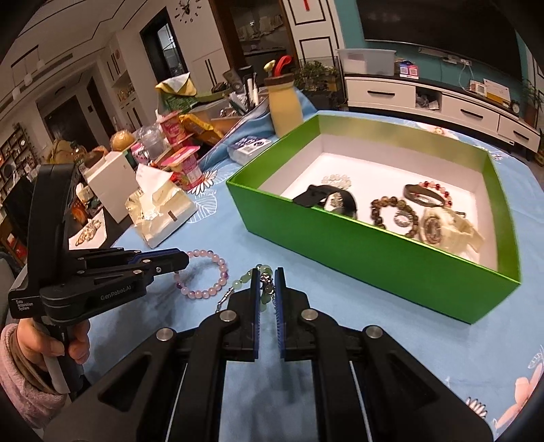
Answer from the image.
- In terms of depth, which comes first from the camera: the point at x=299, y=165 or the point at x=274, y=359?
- the point at x=274, y=359
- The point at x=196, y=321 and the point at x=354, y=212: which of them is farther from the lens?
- the point at x=354, y=212
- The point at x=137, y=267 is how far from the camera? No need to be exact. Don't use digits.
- five inches
